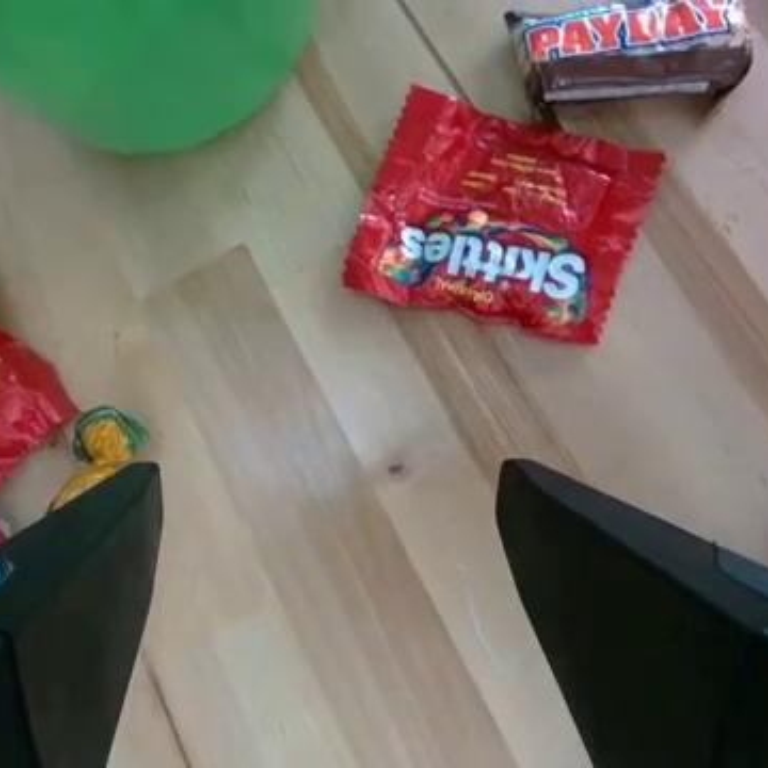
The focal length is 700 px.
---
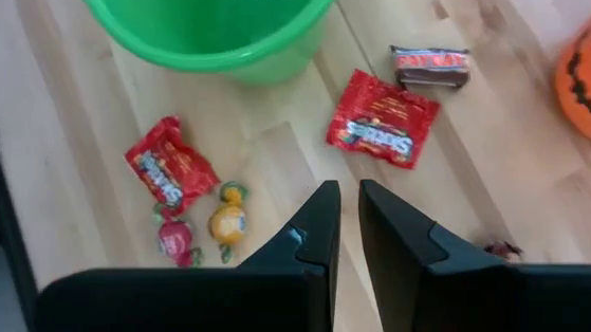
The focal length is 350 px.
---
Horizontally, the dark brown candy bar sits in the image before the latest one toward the right.
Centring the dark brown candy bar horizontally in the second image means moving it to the left.
